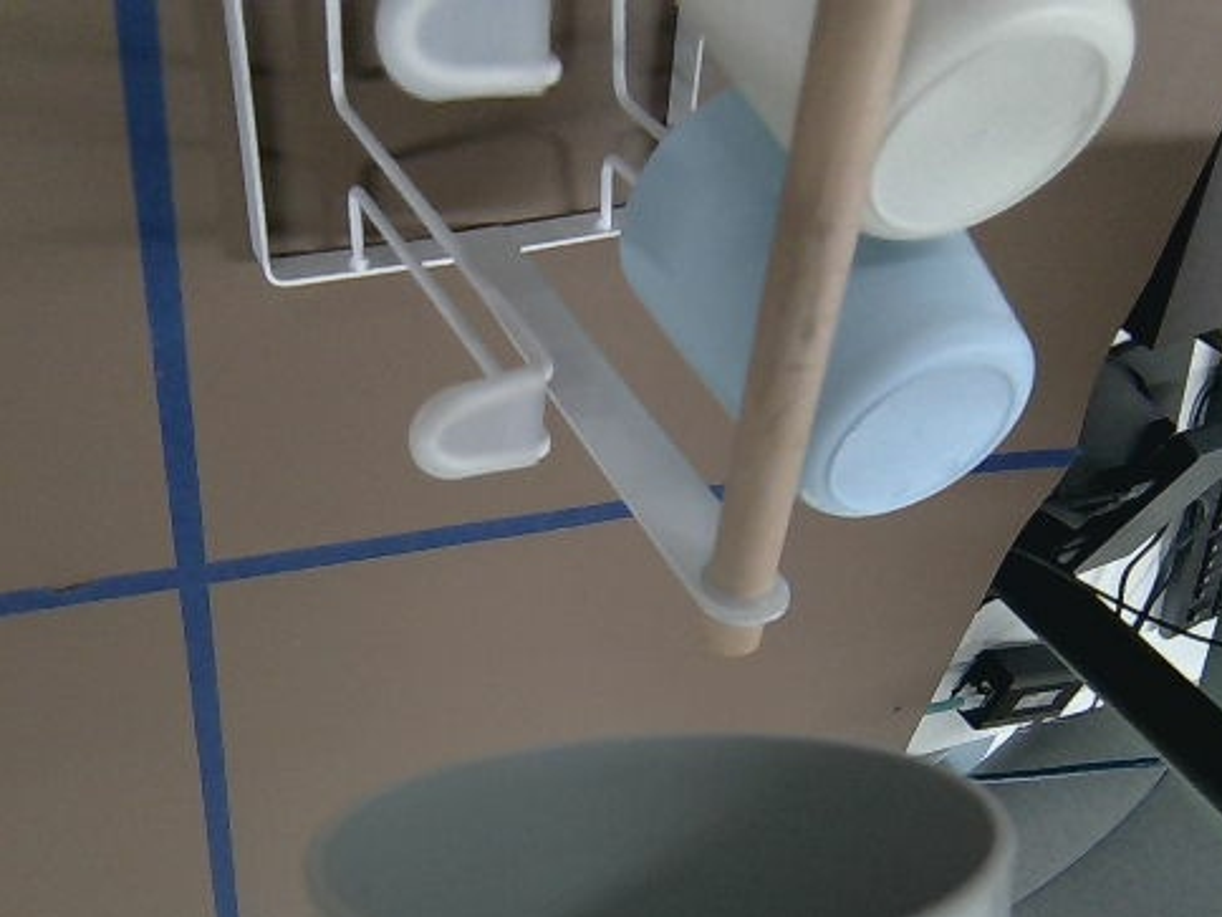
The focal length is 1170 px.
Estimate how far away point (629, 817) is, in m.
0.123
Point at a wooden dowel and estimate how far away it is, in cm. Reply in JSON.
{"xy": [857, 39], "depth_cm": 16.2}
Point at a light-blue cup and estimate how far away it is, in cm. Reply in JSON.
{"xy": [930, 377], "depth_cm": 23.4}
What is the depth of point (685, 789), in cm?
12.3
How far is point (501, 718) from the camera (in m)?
0.525
